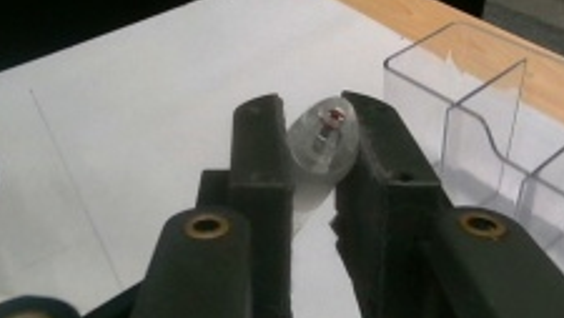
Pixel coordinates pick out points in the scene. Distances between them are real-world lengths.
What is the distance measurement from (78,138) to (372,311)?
1.213ft

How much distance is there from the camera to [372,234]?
0.270 feet

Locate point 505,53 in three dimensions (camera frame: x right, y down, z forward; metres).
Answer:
(0.113, -0.054, 0.276)

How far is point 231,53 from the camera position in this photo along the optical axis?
48.0cm

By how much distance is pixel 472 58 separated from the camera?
0.287 metres

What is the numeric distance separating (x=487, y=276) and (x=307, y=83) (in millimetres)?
383

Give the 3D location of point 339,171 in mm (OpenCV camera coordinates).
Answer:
(10, 2, 92)

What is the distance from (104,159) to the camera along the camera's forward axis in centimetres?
39.0

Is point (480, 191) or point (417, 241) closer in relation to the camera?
point (417, 241)

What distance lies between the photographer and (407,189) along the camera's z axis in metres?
0.077

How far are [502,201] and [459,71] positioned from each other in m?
0.078

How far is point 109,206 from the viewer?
1.170 ft

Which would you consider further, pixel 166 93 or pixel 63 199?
pixel 166 93

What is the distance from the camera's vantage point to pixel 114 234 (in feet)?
1.109

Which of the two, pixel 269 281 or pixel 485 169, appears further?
pixel 485 169

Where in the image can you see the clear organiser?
(545, 148)

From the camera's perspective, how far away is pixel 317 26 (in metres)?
0.504

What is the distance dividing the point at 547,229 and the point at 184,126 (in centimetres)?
26.2
